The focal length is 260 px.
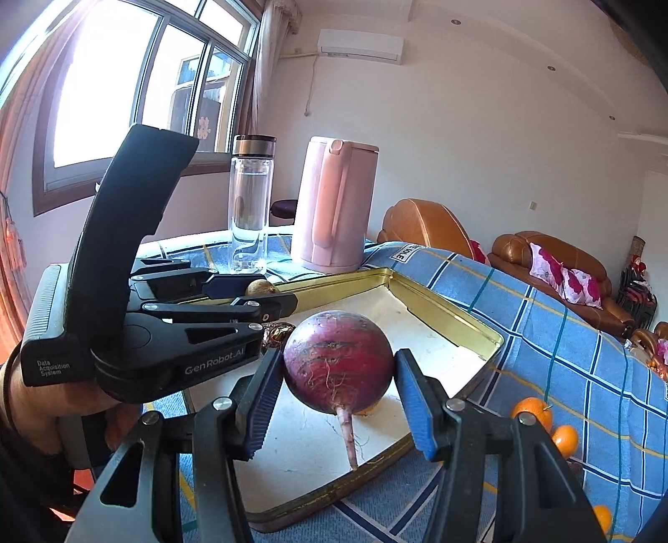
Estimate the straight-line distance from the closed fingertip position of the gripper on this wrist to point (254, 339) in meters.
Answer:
0.044

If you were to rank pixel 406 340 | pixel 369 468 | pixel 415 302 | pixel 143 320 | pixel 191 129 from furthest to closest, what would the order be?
pixel 191 129 > pixel 415 302 > pixel 406 340 > pixel 369 468 > pixel 143 320

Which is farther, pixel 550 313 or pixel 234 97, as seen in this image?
pixel 234 97

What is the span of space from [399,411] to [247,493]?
0.135m

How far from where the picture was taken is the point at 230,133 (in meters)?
1.728

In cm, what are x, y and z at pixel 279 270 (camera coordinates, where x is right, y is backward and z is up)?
(-9.3, -41.4, 2.7)

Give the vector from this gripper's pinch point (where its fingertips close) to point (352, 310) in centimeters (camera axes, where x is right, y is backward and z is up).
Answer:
(1.9, -19.1, 0.8)

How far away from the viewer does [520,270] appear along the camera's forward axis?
6.113 ft

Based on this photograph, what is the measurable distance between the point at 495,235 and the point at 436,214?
1.515 meters

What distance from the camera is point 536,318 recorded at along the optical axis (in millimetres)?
301

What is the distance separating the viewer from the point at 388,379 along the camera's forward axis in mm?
106

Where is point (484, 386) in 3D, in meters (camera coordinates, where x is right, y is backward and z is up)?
(0.161, -0.231, -0.107)

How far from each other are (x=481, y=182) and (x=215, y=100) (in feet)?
8.534

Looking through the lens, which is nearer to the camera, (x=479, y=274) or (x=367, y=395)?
(x=367, y=395)

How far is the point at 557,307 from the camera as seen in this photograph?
0.978ft

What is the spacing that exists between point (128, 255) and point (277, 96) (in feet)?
8.937

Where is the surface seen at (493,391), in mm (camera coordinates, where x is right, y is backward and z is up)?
(170, -224, -112)

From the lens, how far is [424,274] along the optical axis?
40.8 centimetres

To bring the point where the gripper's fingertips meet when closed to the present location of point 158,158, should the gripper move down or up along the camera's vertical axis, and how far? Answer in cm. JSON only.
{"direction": "up", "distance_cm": 7.8}

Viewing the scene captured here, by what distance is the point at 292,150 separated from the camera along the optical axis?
7.324ft

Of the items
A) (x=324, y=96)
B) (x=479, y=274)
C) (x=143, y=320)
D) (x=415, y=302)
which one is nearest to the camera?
(x=143, y=320)

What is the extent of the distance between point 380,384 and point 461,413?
40mm

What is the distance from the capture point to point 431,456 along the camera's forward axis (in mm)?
61

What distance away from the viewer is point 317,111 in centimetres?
202.5

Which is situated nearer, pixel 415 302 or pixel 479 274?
pixel 415 302

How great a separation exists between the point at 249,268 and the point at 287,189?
2286mm

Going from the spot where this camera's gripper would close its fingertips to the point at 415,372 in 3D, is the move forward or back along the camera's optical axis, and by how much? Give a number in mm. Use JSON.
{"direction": "back", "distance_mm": 36}
